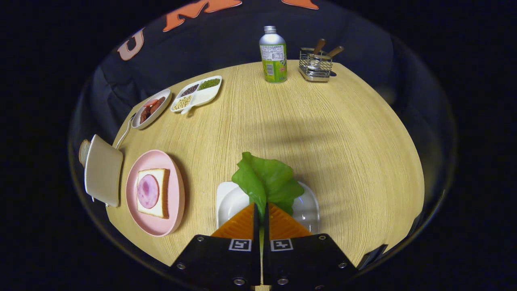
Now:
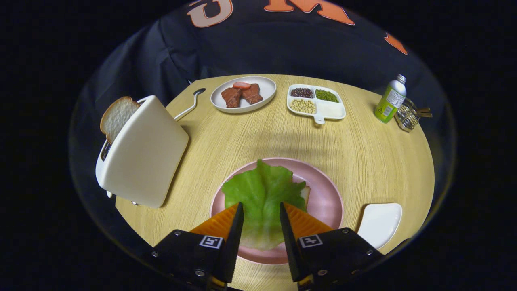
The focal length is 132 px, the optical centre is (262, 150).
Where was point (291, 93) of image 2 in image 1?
[182, 95]
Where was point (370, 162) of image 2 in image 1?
[238, 131]
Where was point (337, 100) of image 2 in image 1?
[217, 83]
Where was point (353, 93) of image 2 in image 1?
[249, 68]
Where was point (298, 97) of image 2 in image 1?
[184, 96]
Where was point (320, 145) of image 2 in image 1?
[186, 131]
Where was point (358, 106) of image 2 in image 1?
[246, 79]
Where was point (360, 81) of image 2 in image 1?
hidden
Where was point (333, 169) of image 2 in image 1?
[193, 150]
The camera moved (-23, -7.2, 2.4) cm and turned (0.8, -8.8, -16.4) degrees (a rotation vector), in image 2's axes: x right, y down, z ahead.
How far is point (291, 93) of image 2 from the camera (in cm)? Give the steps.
In image 1: (182, 95)
Lens distortion: too large to triangulate
Estimated depth ≈ 35.0 cm
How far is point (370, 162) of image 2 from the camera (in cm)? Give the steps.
In image 1: (238, 131)
Lens distortion: too large to triangulate
Estimated depth ≈ 21.8 cm
